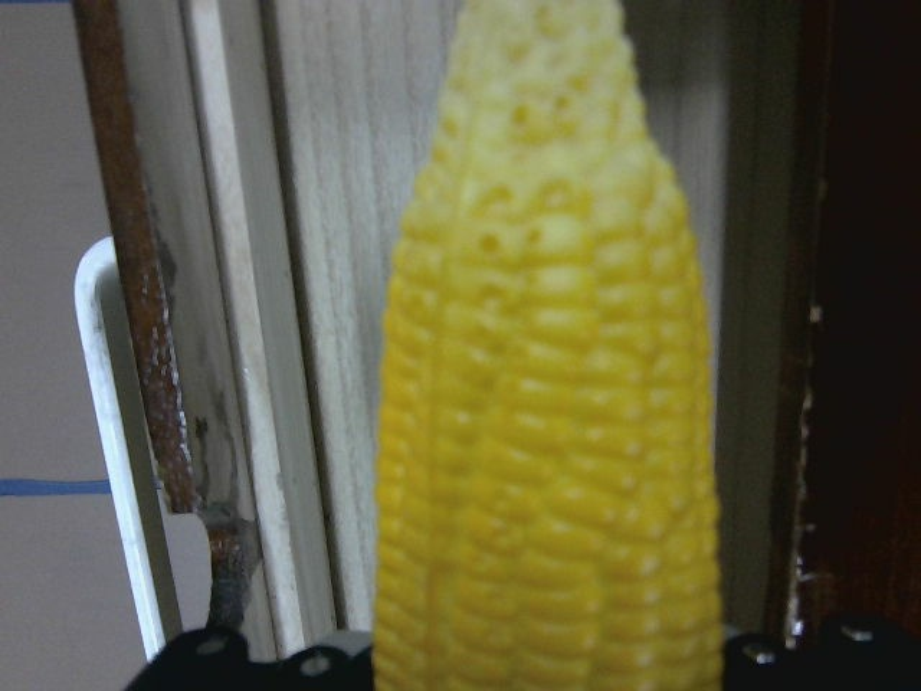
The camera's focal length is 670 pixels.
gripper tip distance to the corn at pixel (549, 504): 0.070 metres
